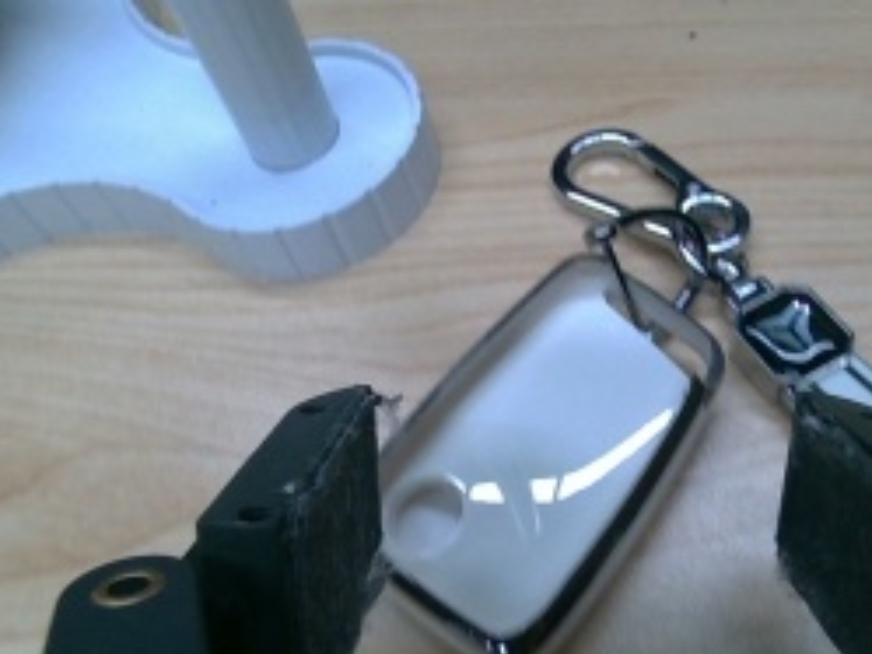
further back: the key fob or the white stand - The white stand
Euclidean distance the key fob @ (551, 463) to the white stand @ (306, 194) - 3 in
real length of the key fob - 3 in
